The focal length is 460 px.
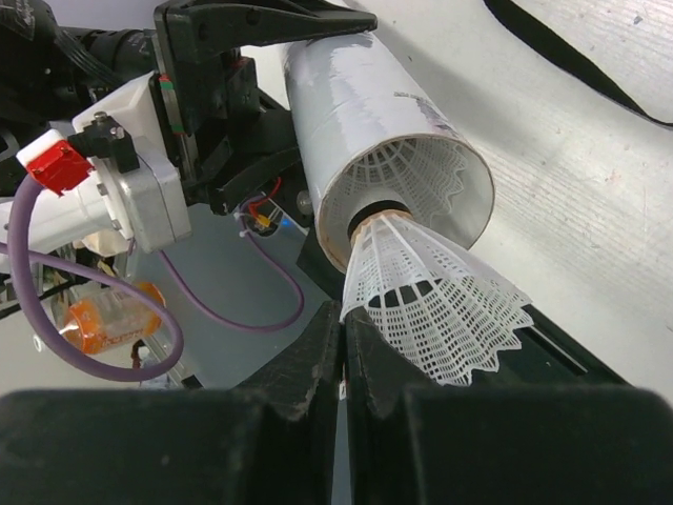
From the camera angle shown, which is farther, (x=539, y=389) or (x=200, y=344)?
(x=200, y=344)

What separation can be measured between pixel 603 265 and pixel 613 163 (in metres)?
0.079

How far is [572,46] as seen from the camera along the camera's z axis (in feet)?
1.093

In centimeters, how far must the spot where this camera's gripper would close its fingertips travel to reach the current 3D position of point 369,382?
7.0

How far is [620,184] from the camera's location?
0.332 metres

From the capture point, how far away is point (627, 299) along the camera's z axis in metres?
0.344

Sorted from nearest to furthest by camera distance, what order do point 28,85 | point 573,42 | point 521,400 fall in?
1. point 521,400
2. point 28,85
3. point 573,42

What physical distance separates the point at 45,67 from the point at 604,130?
36.3 cm

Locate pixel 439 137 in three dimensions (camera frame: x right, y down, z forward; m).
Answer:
(0.036, -0.040, 0.158)

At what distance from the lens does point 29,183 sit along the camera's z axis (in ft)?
0.640

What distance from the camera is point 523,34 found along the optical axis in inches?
13.91

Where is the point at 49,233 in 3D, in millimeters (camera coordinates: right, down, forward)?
(-289, -20, 466)

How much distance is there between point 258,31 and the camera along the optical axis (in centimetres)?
23.4

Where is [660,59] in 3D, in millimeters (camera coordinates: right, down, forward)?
(222, -132, 300)

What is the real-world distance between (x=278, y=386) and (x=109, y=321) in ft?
2.797

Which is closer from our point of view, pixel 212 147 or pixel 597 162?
pixel 212 147

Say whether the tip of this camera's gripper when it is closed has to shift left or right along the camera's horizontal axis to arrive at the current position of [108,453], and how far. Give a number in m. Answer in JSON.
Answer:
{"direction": "left", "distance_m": 0.017}

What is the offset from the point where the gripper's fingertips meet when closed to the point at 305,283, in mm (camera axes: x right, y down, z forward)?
(-41, 22, 439)

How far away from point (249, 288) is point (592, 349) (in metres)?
0.456

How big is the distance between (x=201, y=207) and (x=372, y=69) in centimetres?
55.2

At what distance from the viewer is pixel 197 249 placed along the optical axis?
747 mm

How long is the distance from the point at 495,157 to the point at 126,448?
15.88 inches

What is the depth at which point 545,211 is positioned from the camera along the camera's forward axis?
37.2cm

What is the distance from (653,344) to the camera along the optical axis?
33.8 cm

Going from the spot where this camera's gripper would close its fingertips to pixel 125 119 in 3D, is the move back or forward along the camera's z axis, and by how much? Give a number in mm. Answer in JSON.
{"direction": "forward", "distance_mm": 66}

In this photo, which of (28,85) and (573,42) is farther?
(573,42)

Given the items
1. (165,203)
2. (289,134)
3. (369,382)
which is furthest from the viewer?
(289,134)
